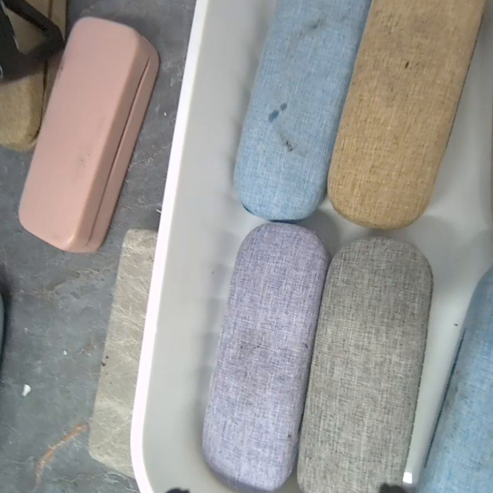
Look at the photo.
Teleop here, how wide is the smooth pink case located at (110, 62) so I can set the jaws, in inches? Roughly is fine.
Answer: Just about 3 inches.
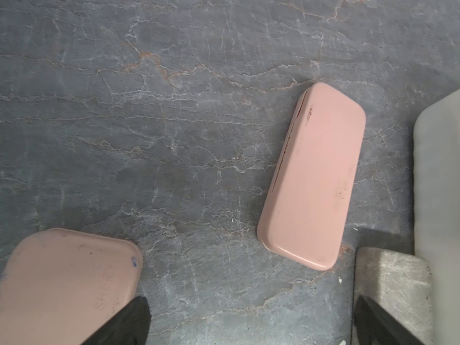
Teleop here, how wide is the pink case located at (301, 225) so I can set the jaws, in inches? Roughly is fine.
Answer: Just about 3 inches.
